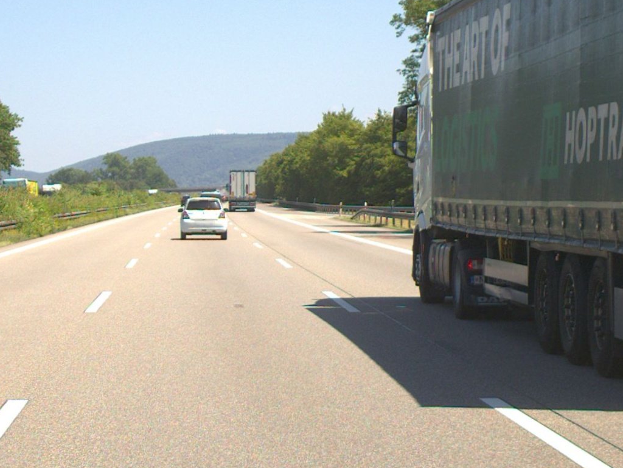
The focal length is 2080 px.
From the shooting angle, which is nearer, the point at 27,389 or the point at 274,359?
the point at 27,389

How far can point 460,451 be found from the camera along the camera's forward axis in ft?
41.4

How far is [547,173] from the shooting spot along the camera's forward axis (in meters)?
20.4

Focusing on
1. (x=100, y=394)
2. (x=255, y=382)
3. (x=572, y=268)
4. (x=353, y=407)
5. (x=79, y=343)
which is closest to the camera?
(x=353, y=407)

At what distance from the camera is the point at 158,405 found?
50.2 feet

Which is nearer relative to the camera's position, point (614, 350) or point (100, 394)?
point (100, 394)

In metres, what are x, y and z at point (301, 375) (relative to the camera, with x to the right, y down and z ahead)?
(-0.09, 1.21, 17.94)

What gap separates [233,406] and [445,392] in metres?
1.98

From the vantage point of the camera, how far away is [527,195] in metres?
21.9

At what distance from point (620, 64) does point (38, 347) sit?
6.87 metres

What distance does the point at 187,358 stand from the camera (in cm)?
1965

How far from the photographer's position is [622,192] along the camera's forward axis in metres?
16.9

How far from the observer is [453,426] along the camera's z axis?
13.9m

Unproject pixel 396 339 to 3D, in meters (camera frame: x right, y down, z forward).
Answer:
(0.92, 1.12, 22.49)

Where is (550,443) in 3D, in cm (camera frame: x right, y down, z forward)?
(149, 129, 1303)

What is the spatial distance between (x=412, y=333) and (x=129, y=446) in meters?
10.6

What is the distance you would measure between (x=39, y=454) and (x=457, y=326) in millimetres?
12773

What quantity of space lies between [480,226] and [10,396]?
10.2m

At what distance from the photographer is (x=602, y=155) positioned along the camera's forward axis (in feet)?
58.6

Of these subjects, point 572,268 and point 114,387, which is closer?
point 114,387

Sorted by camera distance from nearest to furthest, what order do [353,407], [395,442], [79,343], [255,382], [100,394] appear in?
[395,442], [353,407], [100,394], [255,382], [79,343]

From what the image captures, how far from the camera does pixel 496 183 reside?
23.8 meters

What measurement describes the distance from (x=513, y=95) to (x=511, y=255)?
82.3 inches
